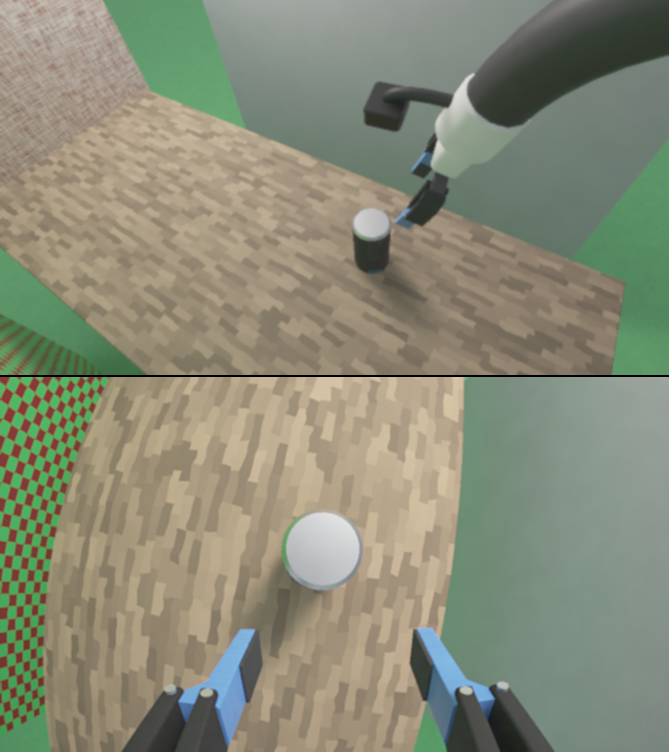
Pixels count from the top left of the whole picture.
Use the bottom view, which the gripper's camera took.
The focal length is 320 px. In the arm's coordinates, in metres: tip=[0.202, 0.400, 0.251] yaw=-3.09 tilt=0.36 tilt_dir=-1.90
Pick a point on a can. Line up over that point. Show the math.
Can: pixel (321, 549)
Spot straight below the gripper: (310, 610)
Error right in the picture ≈ 0.002 m
Error up in the picture ≈ 0.059 m
Picture right, in the arm's axes = (cos(yaw), sin(yaw)) = (cos(-3.09), sin(-3.09)) = (-0.999, -0.052)
Picture up, in the arm's axes = (-sin(yaw), cos(yaw)) = (0.052, -0.999)
Move = error right × picture right + error up × picture up = 0.002 × (-0.999, -0.052) + 0.059 × (0.052, -0.999) = (0.001, -0.059) m
Target = tip + move = (0.202, 0.400) + (0.001, -0.059) = (0.203, 0.341) m
Length of the move = √(0.001² + (-0.059)²) = 0.059 m
Lined up to begin with (within 0.02 m)? 0.059 ≥ 0.02, so no
